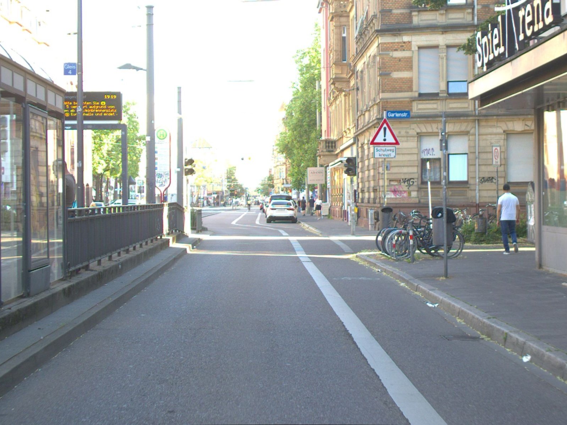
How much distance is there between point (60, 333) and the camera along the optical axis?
12.6 m

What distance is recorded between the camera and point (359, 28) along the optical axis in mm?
68181

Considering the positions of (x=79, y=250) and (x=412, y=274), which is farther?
(x=412, y=274)

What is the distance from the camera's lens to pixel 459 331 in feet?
48.4

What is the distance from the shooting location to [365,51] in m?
65.7

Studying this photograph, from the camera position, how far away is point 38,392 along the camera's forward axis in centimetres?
970

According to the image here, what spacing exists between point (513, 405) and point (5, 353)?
4.56 m

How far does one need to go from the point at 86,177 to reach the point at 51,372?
333 inches

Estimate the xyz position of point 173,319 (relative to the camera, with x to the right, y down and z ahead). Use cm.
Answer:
(-143, 138, 1573)

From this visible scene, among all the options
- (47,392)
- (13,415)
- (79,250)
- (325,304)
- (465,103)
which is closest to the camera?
(13,415)

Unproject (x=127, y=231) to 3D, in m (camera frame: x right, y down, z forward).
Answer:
(-2.89, 0.36, 22.54)

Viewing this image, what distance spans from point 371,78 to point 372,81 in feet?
0.47

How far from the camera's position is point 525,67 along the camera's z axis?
18.8 metres

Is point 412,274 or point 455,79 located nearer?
point 412,274

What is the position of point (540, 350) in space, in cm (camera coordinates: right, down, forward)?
(251, 134, 1188)

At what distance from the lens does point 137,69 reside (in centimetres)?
3254

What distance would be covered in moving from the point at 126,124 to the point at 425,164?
1082 inches

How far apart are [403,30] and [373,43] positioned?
8.35 meters

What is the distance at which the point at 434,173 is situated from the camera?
169ft

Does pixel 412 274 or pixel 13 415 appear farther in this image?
pixel 412 274

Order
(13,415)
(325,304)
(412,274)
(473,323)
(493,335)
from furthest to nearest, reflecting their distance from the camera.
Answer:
(412,274)
(325,304)
(473,323)
(493,335)
(13,415)

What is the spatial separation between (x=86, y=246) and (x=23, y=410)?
28.6 ft

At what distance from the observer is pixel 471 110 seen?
1986 inches
